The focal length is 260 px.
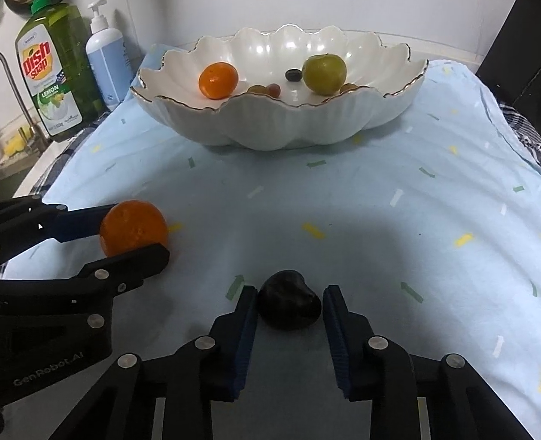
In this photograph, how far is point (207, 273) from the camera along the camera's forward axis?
145 millimetres

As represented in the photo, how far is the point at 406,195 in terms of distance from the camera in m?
0.17

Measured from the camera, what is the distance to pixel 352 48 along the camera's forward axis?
274mm

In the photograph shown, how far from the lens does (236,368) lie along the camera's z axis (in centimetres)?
7.2

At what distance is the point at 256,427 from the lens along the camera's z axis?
90mm

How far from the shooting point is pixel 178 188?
19.3 centimetres

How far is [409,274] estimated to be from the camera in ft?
0.42

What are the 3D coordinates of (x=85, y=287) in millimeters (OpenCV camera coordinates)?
(-78, 28, 88)

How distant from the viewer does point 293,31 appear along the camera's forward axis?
1.010ft

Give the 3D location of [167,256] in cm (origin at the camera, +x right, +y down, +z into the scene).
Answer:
(-5.9, 2.0, 14.2)

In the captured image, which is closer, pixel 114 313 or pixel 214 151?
pixel 114 313

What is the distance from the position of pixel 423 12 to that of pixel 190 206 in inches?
17.60

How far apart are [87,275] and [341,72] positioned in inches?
10.65

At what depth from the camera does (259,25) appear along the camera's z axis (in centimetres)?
31.9

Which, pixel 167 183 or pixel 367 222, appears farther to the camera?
pixel 167 183

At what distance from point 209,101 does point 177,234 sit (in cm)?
18.0

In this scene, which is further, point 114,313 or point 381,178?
point 381,178

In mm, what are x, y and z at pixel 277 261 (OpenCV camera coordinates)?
(4, 23, 146)

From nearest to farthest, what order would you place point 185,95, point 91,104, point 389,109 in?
point 389,109
point 185,95
point 91,104

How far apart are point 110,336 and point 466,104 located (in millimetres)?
419

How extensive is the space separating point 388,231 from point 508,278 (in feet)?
0.30

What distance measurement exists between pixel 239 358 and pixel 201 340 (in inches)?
0.55

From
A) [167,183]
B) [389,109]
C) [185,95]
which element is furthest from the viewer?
[185,95]
